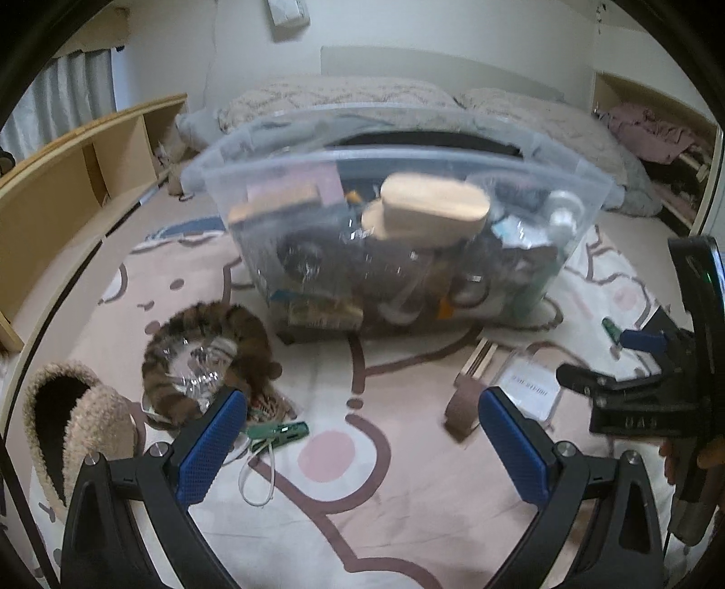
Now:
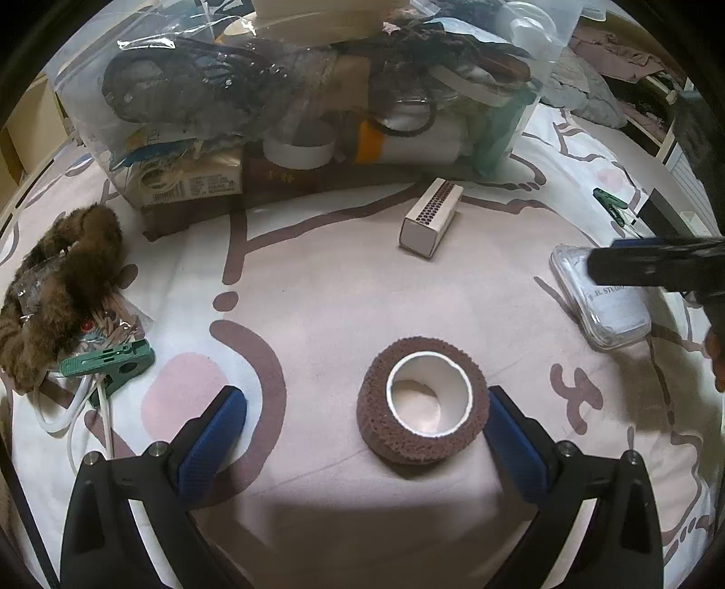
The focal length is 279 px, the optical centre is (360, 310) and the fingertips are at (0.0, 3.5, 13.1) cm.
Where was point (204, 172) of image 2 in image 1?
[338, 316]
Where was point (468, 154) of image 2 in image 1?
[508, 310]
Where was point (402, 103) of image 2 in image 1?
[469, 282]
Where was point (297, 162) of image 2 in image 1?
[399, 320]
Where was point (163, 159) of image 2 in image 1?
[311, 302]
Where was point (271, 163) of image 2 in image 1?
[382, 316]
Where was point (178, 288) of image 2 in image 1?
[320, 389]
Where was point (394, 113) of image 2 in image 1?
[463, 290]
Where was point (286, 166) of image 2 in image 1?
[392, 322]
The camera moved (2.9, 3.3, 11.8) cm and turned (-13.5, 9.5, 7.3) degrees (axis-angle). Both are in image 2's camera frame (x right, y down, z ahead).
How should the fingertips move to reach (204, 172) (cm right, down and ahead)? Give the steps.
Match in image 1: (338, 316)
Lens distortion: too large to triangulate
Depth: about 13.9 cm
Right of the camera: about -9.8 cm
Down from the camera: about -8.6 cm
Offset = (right, down, depth) - fingertips = (-9.8, -8.6, 13.9) - (0.0, 3.5, 13.1) = (-9.8, -12.1, 0.8) cm
Would closing now pinch that exact spot? no
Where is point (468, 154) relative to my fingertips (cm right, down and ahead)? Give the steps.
Match in image 1: (508, 310)
Lens distortion: too large to triangulate
Depth: about 19.9 cm
Right of the camera: about 9.3 cm
Down from the camera: about -13.4 cm
Offset = (right, down, depth) - fingertips = (9.3, -13.4, 19.9) - (0.0, 3.5, 13.1) = (9.3, -16.9, 6.8) cm
Would closing now pinch that exact spot? no
